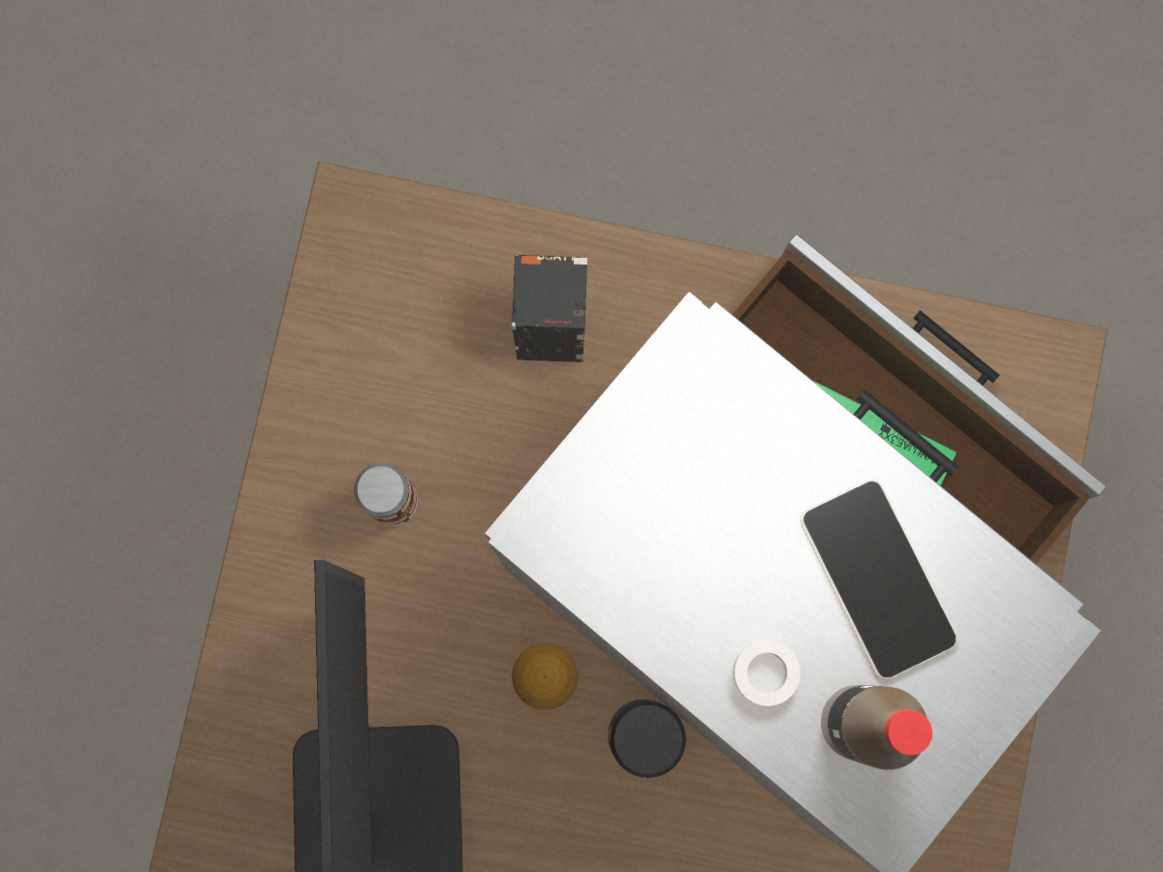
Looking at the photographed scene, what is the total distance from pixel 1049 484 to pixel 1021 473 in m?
0.046

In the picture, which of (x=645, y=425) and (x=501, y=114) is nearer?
(x=645, y=425)

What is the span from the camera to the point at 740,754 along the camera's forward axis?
151.2 centimetres

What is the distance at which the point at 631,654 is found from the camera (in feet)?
4.988

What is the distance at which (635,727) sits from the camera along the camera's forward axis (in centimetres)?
184.0

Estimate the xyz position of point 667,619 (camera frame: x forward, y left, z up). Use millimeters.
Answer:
(1524, -69, -148)

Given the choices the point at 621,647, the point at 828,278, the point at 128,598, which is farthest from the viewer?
the point at 128,598

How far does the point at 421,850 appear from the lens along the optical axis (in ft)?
6.307

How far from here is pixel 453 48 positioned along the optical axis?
117.88 inches

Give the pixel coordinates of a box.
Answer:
[550, 307]

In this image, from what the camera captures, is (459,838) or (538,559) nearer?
(538,559)

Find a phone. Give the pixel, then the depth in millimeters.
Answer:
(879, 579), 1521 millimeters

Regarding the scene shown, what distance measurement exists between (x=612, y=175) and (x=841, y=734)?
169.5 cm

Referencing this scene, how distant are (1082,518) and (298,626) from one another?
1.430m

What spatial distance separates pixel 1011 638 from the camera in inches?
60.03

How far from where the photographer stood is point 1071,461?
1.845 metres

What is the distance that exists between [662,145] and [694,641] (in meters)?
1.584

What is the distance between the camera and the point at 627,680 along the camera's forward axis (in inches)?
76.97

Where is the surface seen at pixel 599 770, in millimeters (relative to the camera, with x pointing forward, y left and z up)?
(1944, -18, -344)
